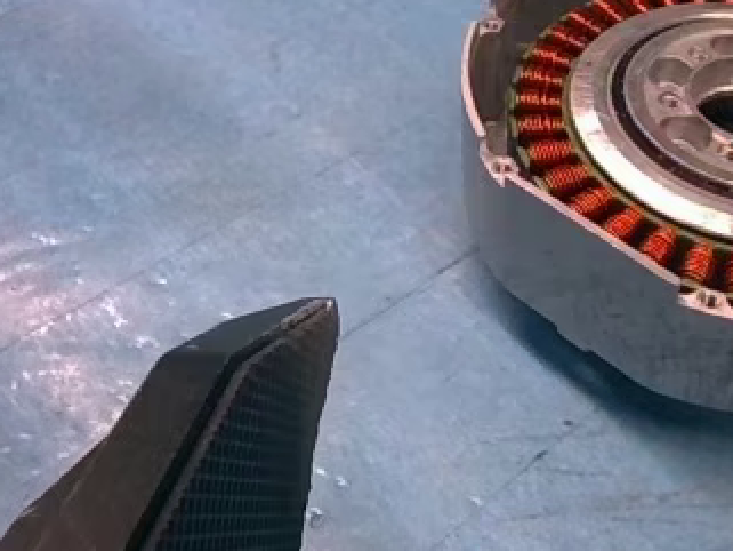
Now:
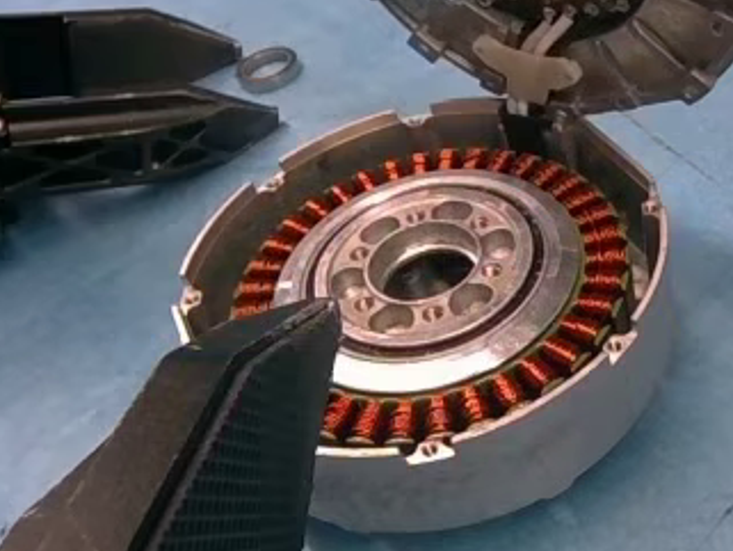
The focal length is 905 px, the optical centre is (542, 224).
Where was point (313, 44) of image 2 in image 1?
out of view
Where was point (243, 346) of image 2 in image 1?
on the gripper
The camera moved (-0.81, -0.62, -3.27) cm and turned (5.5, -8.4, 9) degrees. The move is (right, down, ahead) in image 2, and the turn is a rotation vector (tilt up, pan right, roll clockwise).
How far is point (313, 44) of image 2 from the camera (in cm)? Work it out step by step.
In image 1: out of view, so can't triangulate
Depth ≈ 30.5 cm
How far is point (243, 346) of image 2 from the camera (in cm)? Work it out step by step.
In image 1: it moves with the camera, so can't triangulate
Depth ≈ 8.1 cm
